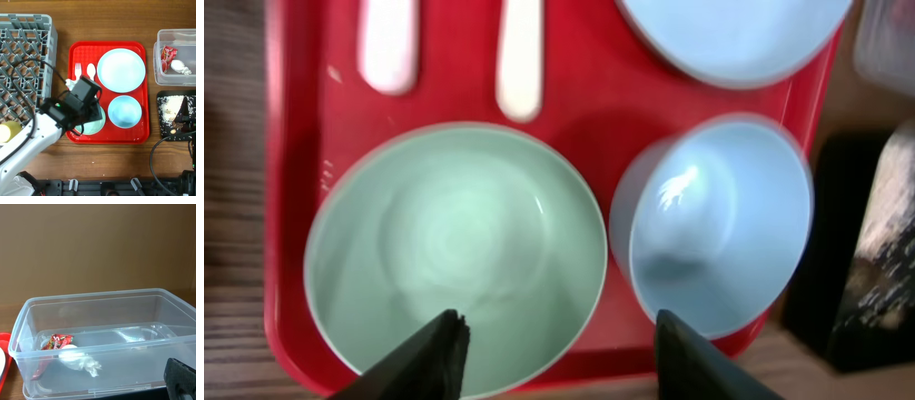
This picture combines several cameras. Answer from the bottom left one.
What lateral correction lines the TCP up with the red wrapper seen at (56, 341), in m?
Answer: 0.052m left
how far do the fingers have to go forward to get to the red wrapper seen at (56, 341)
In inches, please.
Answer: 9.5in
